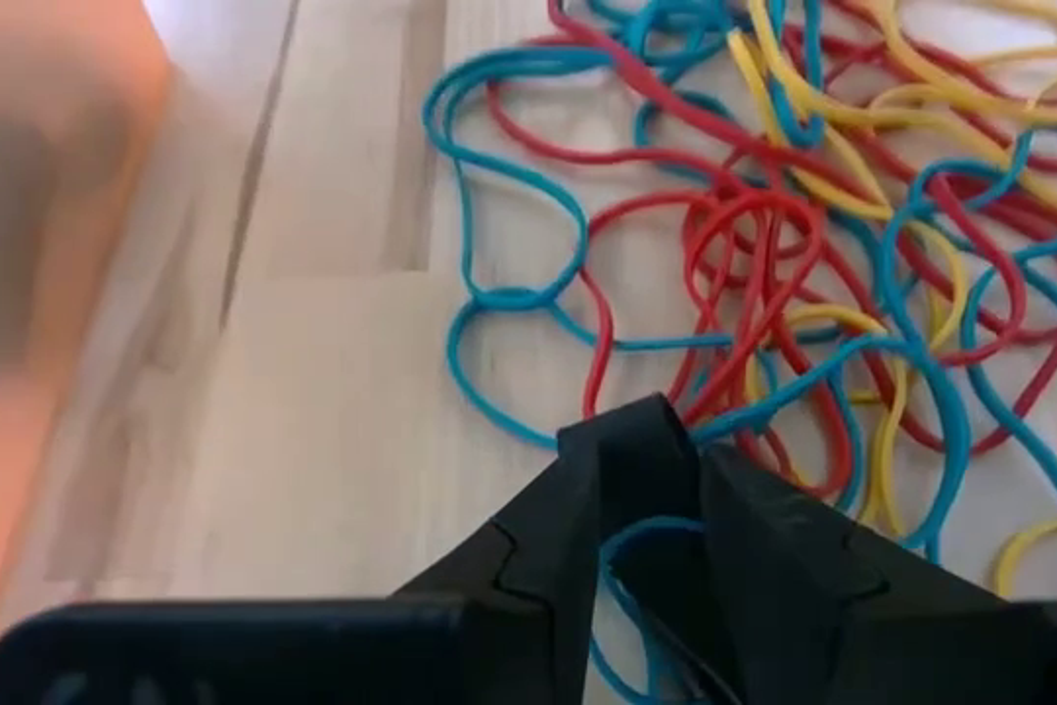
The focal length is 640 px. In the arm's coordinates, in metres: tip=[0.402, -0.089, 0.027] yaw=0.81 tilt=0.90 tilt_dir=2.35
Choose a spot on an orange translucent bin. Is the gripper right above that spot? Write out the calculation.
Orange translucent bin: at (65, 59)
Where the gripper would land: (653, 469)
Offset right in the picture ≈ -0.123 m
Offset up in the picture ≈ 0.083 m
Picture right, in the arm's axes = (cos(yaw), sin(yaw)) = (cos(0.81), sin(0.81)) = (0.689, 0.724)
Picture up, in the arm's axes = (-sin(yaw), cos(yaw)) = (-0.724, 0.689)
Move = offset right × picture right + offset up × picture up = -0.123 × (0.689, 0.724) + 0.083 × (-0.724, 0.689) = (-0.145, -0.032) m
New position = tip + move = (0.402, -0.089) + (-0.145, -0.032) = (0.257, -0.121) m
Distance to move = √((-0.145)² + (-0.032)²) = 0.148 m
Lined up (within 0.02 m)? 0.148 ≥ 0.02, so no
